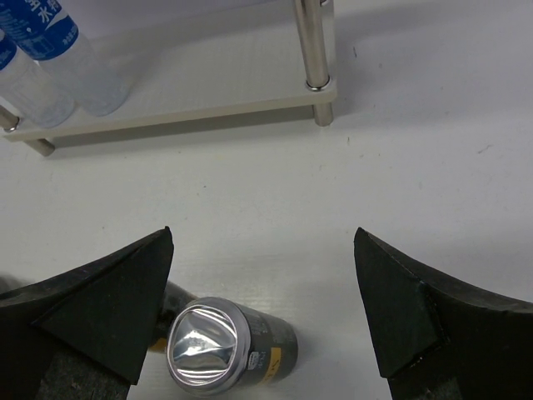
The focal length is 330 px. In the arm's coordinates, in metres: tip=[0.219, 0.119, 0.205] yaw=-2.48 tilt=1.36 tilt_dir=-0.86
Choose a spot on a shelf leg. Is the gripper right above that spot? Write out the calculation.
Shelf leg: pixel (313, 57)
Where the gripper would land: (320, 310)
Error right in the picture ≈ 0.021 m, after correcting for the viewing angle (in raw pixels, the point is left of the landing spot)
Error up in the picture ≈ 0.235 m
Picture right, in the arm's axes = (cos(yaw), sin(yaw)) = (cos(-2.48), sin(-2.48)) = (-0.789, -0.614)
Picture up, in the arm's axes = (-sin(yaw), cos(yaw)) = (0.614, -0.789)
Move = error right · picture right + error up · picture up = 0.021 · (-0.789, -0.614) + 0.235 · (0.614, -0.789) = (0.128, -0.198) m
Target = tip + move = (0.219, 0.119) + (0.128, -0.198) = (0.347, -0.079) m
Length of the move = √(0.128² + (-0.198)²) = 0.236 m
Lined up (within 0.02 m)? 0.236 ≥ 0.02, so no
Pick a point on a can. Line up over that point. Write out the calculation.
Can: pixel (226, 345)
Where the gripper would land: (320, 310)
Error right in the picture ≈ -0.038 m
Error up in the picture ≈ -0.040 m
Picture right, in the arm's axes = (cos(yaw), sin(yaw)) = (cos(-2.48), sin(-2.48)) = (-0.789, -0.614)
Picture up, in the arm's axes = (-sin(yaw), cos(yaw)) = (0.614, -0.789)
Move = error right · picture right + error up · picture up = -0.038 · (-0.789, -0.614) + (-0.040) · (0.614, -0.789) = (0.005, 0.055) m
Target = tip + move = (0.219, 0.119) + (0.005, 0.055) = (0.224, 0.174) m
Length of the move = √(0.005² + 0.055²) = 0.055 m
Lined up before the move (within 0.02 m)? 0.055 ≥ 0.02, so no
